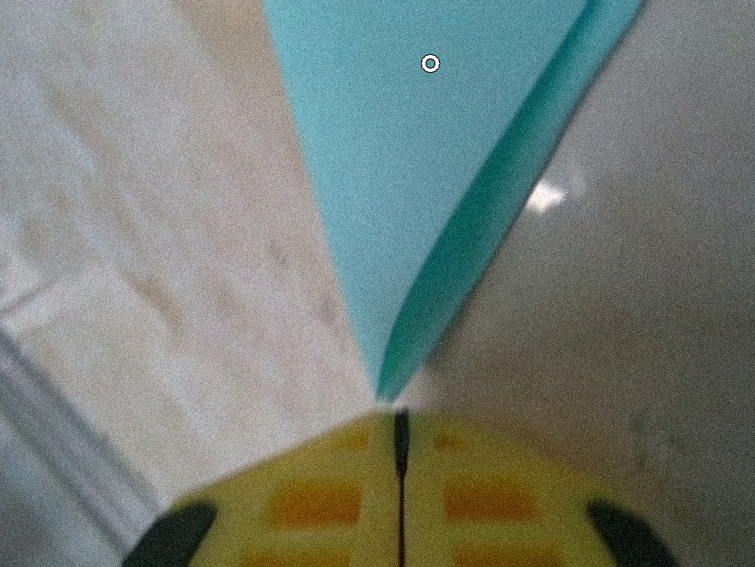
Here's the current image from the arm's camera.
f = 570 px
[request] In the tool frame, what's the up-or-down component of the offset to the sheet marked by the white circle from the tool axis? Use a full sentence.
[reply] In the wrist camera image, the vertical offset of the sheet marked by the white circle from the gripper's pointing line is 2.3 inches up.
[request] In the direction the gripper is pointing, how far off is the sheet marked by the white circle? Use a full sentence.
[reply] To be level with the sheet marked by the white circle, the gripper must still advance 0.3 inches.
